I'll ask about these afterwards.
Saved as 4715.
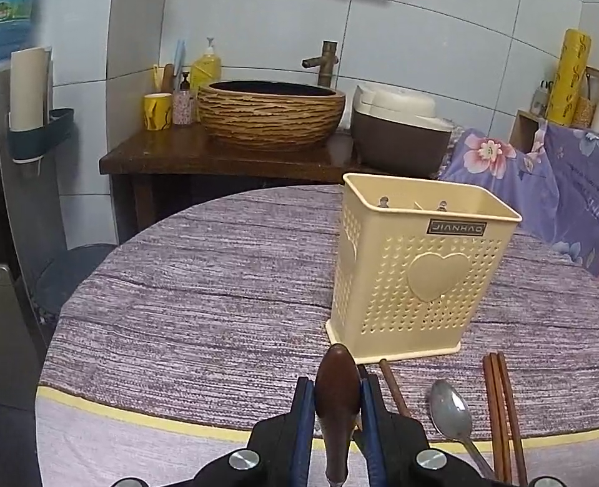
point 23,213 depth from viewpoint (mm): 719
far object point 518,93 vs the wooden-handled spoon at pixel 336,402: point 518,93
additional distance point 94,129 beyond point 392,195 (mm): 503
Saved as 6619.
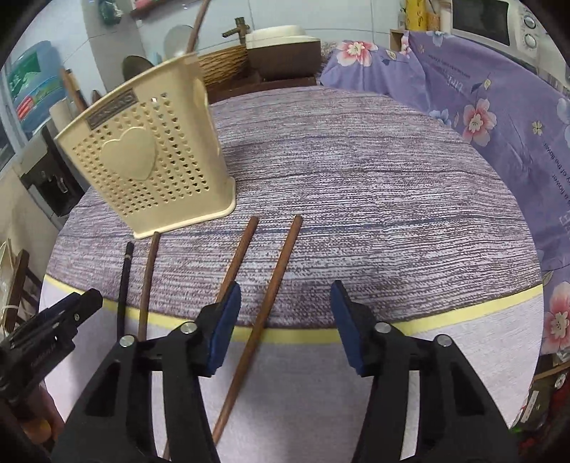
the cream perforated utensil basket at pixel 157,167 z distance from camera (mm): 158
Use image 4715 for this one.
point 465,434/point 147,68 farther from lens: point 147,68
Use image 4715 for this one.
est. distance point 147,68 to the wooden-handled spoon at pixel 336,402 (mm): 1178
